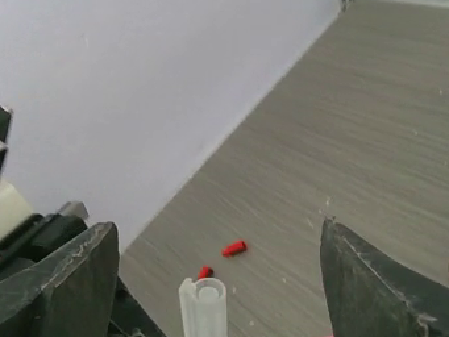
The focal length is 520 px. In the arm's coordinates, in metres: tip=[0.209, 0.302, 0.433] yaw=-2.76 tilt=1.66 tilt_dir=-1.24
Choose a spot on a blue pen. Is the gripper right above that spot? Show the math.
Blue pen: pixel (204, 296)
Going straight down, the gripper lands: below the picture
Gap right in the picture: about -0.016 m
Gap up in the picture: about -0.007 m (measured parallel to the ground, though from here the point appears above the landing spot)
Picture right, in the arm's axes = (cos(yaw), sin(yaw)) = (cos(-2.76), sin(-2.76)) = (-0.928, -0.372)
Picture up, in the arm's axes = (-sin(yaw), cos(yaw)) = (0.372, -0.928)
Move = gap right * picture right + gap up * picture up = -0.016 * (-0.928, -0.372) + (-0.007) * (0.372, -0.928) = (0.012, 0.012) m
Goal = tip + move = (0.209, 0.302) + (0.012, 0.012) = (0.221, 0.314) m
Distance to move = sqrt(0.012^2 + 0.012^2) = 0.017 m
Lined up (within 0.02 m)? 0.017 < 0.02, so yes
